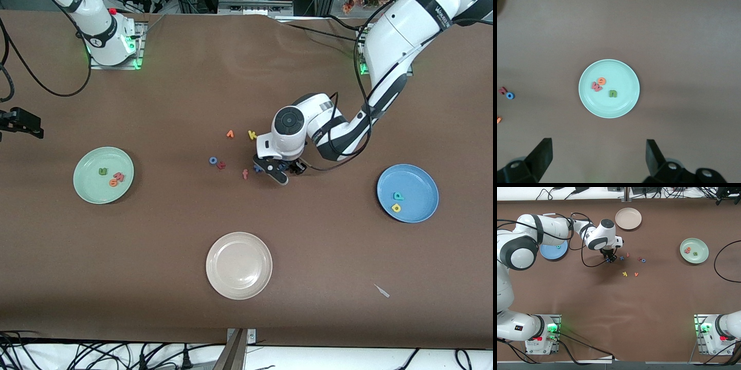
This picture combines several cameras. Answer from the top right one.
Report fingertip-to-green plate located at (626, 102) range.
Answer: about 38.6 centimeters
